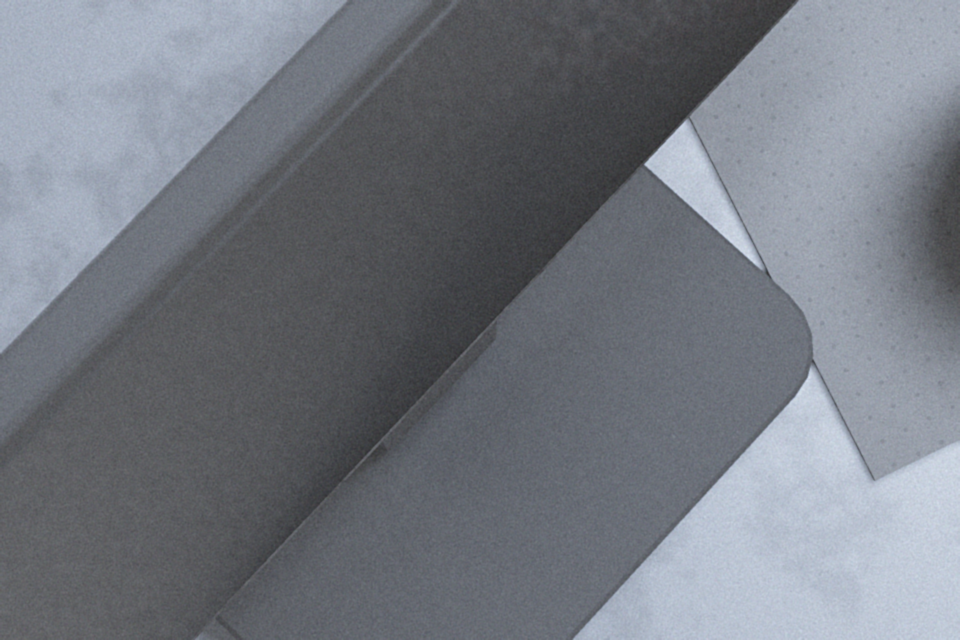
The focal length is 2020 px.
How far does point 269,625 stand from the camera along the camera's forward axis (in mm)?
693

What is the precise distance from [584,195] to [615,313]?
19.3 cm

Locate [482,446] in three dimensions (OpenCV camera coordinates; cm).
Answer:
(0.1, 4.4, 70.3)

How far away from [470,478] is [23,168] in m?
0.198

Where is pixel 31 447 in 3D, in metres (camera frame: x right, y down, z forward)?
(-0.057, 0.016, 0.257)

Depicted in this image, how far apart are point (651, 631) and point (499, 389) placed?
0.100 metres

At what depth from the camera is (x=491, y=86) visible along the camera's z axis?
0.321m

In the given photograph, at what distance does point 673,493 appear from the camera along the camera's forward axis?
2.297ft

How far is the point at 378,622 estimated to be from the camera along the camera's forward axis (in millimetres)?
693

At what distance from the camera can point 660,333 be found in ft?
2.327

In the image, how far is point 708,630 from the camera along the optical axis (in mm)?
705

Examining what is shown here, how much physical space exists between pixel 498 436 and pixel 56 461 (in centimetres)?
43.5

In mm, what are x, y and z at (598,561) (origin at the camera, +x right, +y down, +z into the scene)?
(41, 83, 697)

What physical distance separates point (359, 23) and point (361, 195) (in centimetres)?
5.4

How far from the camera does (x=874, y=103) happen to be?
73.2cm

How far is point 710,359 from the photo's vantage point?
27.86 inches

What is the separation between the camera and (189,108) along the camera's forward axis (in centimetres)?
73.5

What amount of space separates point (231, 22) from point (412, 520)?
0.196 metres
